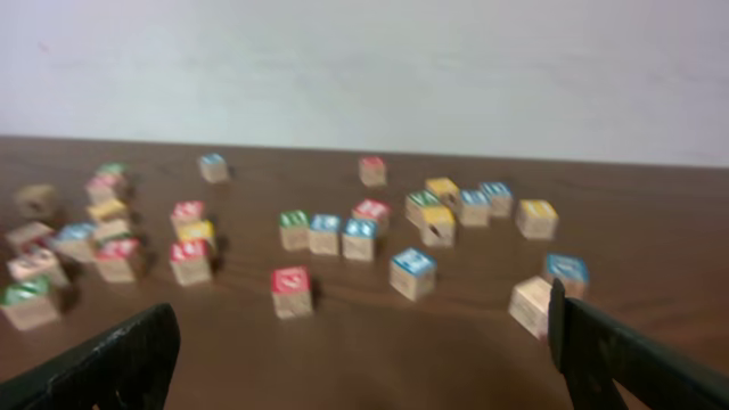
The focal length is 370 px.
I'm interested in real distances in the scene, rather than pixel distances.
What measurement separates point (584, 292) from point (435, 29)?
39.3 cm

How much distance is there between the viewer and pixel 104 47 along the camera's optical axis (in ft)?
2.027

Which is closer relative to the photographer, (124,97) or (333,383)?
(333,383)

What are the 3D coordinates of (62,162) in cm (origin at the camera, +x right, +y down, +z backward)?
(-51.4, -7.2, -62.8)

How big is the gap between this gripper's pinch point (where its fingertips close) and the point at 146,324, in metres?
0.050

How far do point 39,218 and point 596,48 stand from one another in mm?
772

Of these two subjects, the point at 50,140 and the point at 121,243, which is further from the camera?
the point at 50,140

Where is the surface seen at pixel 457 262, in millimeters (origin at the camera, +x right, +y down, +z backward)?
(98, 60, -378)

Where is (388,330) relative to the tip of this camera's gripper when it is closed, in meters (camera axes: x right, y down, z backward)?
(0.023, 0.070, -0.211)

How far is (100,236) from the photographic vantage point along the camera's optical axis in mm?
383

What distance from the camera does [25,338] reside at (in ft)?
1.018

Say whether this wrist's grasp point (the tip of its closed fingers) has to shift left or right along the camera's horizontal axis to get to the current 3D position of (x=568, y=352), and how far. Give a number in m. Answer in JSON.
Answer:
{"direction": "right", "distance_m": 0.049}

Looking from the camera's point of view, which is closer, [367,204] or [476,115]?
[367,204]

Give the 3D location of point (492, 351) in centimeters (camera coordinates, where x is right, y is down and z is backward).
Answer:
(10.2, 11.5, -28.7)

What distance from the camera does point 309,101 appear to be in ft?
1.994

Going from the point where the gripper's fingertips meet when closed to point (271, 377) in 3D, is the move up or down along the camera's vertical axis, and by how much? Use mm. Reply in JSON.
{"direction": "down", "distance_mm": 94}

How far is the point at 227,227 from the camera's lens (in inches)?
17.43

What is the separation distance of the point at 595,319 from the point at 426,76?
1.743ft

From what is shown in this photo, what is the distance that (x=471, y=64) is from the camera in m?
0.541

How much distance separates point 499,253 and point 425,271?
10.9 centimetres

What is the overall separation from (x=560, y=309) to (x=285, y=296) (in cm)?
25.1

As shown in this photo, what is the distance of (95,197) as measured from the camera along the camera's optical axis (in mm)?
476

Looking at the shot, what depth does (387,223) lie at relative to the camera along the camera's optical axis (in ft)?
1.385

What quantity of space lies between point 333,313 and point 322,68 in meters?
0.401

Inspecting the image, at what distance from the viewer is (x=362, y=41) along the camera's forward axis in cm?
54.8

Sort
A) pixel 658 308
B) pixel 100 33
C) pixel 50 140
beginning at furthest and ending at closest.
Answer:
pixel 50 140 > pixel 100 33 > pixel 658 308

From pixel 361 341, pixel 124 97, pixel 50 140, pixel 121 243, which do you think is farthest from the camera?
pixel 50 140
